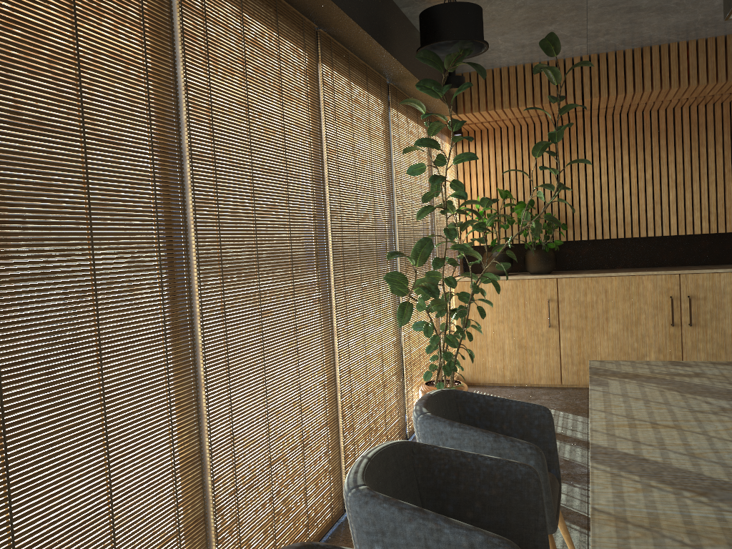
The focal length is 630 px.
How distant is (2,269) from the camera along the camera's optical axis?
5.71 feet

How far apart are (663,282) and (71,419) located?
247 inches

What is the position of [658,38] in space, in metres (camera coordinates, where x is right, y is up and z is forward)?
(2.72, 2.20, 5.91)

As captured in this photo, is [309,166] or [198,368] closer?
[198,368]

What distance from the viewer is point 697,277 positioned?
6.61m

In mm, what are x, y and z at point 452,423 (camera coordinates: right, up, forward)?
(388, -671, 2854)

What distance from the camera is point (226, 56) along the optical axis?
288cm

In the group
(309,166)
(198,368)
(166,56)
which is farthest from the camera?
(309,166)

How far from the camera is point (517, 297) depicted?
7227 mm

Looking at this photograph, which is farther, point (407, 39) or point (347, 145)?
point (407, 39)

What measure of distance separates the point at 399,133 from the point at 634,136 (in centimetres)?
329

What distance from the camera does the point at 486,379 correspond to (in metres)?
7.40

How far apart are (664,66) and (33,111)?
594 centimetres

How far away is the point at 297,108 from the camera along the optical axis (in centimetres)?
358

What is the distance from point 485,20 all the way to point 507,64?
1445 mm

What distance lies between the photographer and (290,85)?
138 inches

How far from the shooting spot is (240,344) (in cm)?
291

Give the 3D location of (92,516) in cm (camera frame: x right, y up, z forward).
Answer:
(-87, -77, 202)

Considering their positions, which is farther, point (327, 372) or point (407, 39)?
point (407, 39)

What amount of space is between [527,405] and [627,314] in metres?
4.06

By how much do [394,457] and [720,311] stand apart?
5.43m

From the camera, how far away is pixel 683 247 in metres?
7.36

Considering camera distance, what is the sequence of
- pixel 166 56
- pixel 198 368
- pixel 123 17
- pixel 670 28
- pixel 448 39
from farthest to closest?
pixel 670 28 → pixel 448 39 → pixel 198 368 → pixel 166 56 → pixel 123 17
